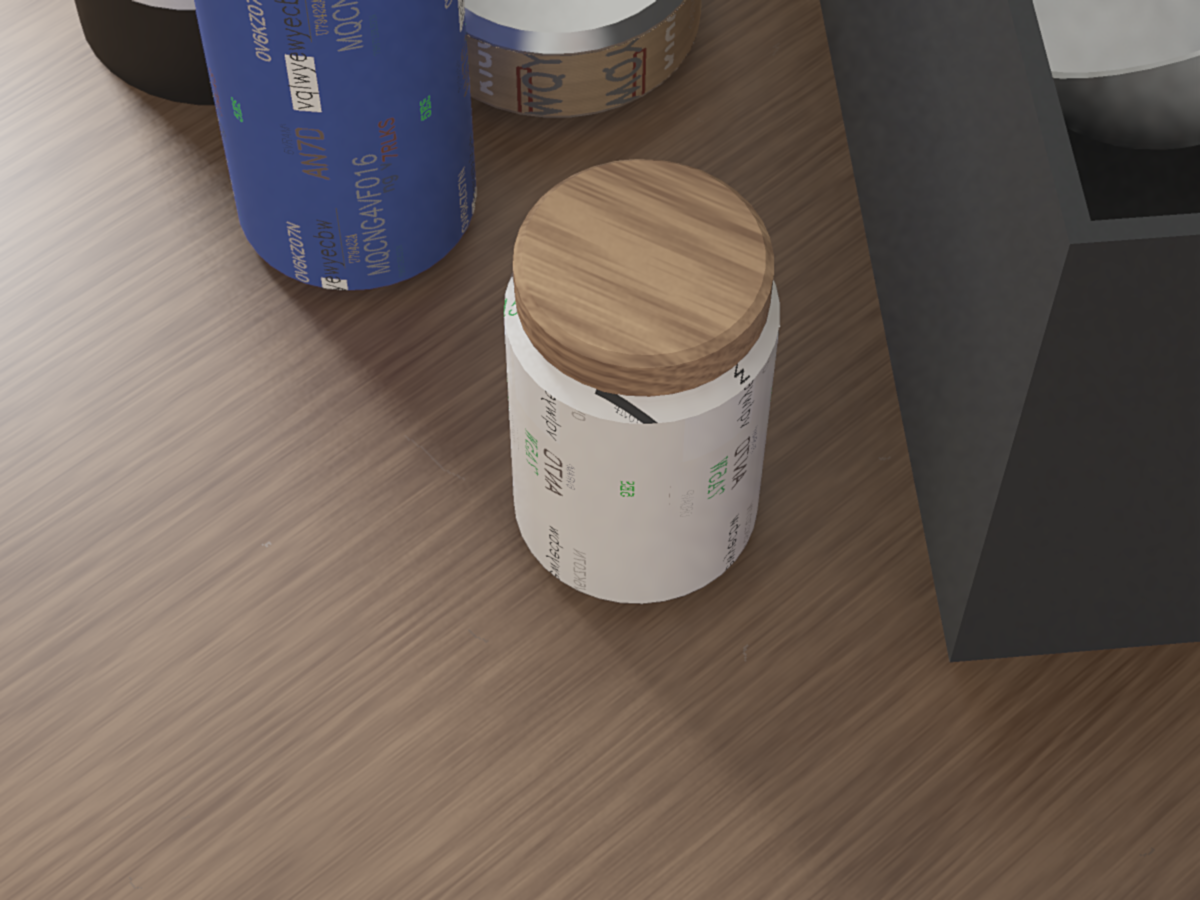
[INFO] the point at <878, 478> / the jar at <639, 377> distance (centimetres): 12.7
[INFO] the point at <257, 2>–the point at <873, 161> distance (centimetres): 17.9
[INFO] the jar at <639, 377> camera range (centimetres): 49.6
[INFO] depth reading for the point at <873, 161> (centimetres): 62.5
